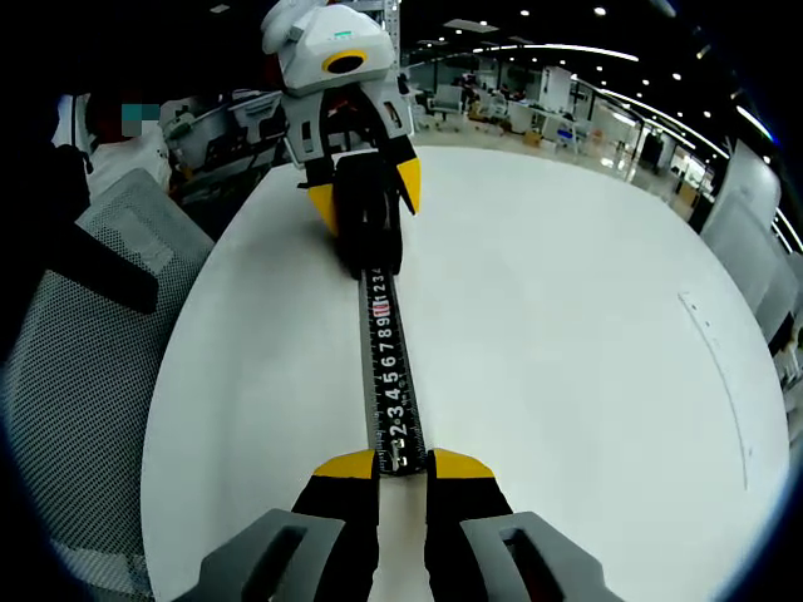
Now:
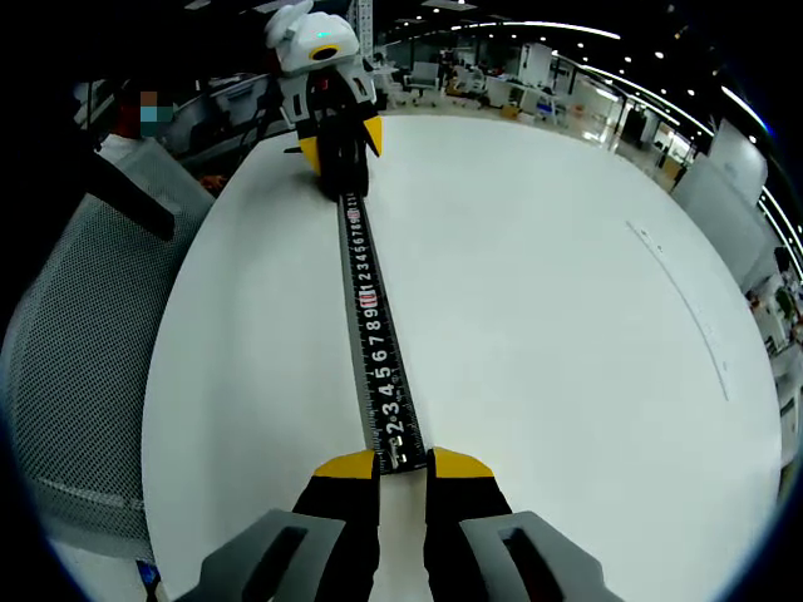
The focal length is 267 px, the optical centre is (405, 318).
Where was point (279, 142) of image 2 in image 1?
[293, 172]
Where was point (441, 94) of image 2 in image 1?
[463, 119]
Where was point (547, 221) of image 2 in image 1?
[610, 314]
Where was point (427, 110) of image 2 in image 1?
[451, 137]
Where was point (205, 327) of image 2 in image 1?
[198, 445]
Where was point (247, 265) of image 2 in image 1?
[243, 367]
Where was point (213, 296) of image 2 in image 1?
[205, 404]
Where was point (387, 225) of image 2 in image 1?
[425, 328]
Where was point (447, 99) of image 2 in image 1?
[469, 124]
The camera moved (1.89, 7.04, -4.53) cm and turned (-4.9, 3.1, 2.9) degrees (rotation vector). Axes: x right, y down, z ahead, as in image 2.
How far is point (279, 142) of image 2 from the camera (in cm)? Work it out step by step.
Match in image 1: (293, 172)
Lens distortion: too large to triangulate
Depth by eye ~ 40.8 cm
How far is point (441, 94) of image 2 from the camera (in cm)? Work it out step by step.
Match in image 1: (463, 119)
Lens distortion: too large to triangulate
Depth by eye ~ 314.4 cm
